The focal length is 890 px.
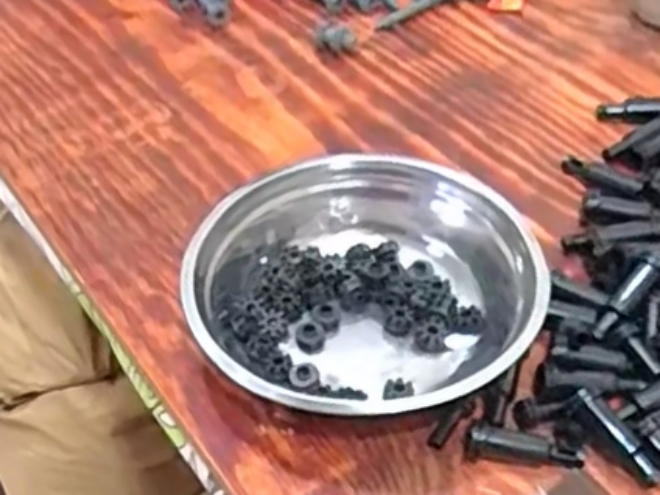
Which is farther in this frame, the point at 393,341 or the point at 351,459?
the point at 393,341

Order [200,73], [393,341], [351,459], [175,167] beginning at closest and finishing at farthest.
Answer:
1. [351,459]
2. [393,341]
3. [175,167]
4. [200,73]

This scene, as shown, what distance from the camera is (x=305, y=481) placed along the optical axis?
528 mm

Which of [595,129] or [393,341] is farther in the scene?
[595,129]

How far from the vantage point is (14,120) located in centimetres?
79.3

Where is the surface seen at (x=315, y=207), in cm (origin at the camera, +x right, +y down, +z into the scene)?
(-1.2, -2.8, 65.3)

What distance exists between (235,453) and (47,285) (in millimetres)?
523

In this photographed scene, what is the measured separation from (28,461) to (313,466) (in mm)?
721

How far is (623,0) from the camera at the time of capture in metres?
0.948

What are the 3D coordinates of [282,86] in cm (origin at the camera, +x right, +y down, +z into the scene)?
(-4.6, -14.7, 84.4)

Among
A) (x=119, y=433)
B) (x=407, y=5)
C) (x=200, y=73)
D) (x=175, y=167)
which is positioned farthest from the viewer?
(x=119, y=433)

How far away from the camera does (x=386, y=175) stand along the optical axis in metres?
0.640

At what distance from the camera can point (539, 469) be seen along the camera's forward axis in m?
0.531

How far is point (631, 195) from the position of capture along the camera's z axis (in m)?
0.699

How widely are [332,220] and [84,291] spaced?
0.628ft

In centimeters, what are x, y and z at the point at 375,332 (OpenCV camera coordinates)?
(3.1, 6.0, 62.7)

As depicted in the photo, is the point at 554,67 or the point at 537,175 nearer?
the point at 537,175

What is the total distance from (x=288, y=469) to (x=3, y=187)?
0.390m

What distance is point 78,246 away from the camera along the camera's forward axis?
67.7 cm

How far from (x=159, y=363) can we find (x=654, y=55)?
55.1 centimetres

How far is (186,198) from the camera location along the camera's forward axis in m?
0.713

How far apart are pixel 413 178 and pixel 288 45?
0.309 metres

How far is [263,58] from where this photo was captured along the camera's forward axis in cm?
87.0
